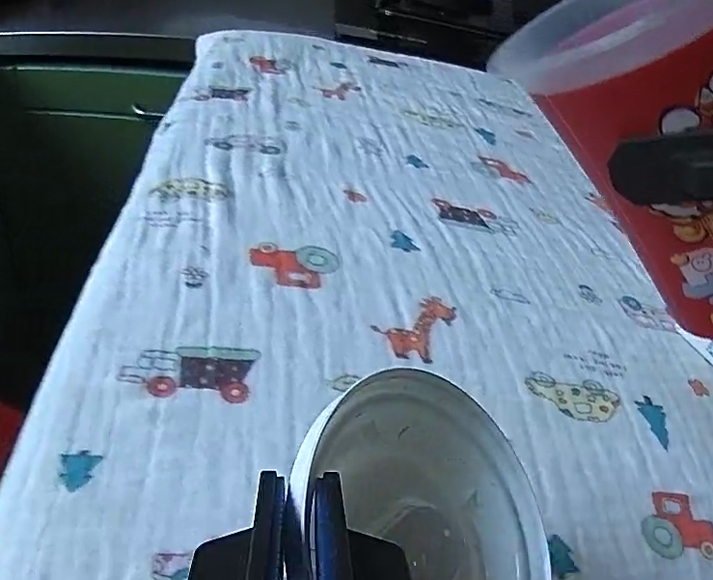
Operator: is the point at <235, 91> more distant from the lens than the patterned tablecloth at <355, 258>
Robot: Yes.
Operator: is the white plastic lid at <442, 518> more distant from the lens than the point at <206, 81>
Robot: No.
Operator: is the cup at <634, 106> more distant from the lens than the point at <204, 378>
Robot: No.
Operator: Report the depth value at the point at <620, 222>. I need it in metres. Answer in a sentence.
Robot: The point at <620, 222> lies at roughly 0.173 m from the camera.
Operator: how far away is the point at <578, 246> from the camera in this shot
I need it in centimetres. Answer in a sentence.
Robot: In this image, the depth of the point at <578, 246> is roughly 37.1 cm.
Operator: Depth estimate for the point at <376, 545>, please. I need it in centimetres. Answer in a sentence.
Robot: The distance from the camera to the point at <376, 545> is 9.5 cm.
